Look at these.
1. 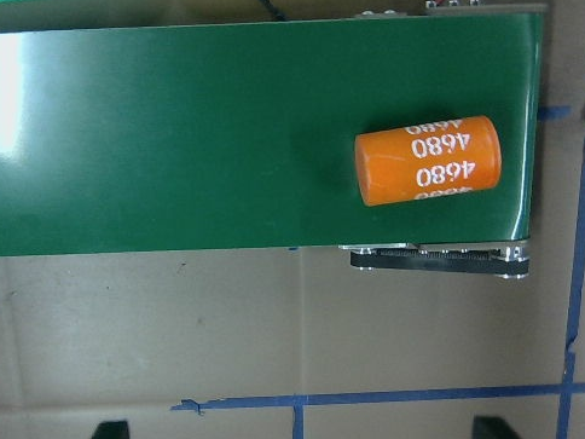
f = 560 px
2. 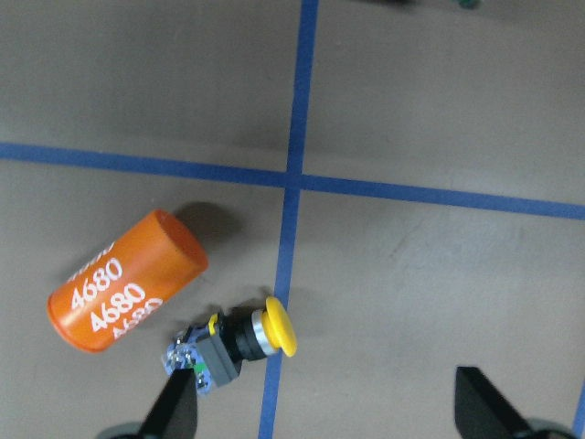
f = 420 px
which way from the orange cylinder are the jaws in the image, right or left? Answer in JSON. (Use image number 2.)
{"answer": "right"}
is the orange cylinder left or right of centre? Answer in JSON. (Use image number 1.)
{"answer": "right"}
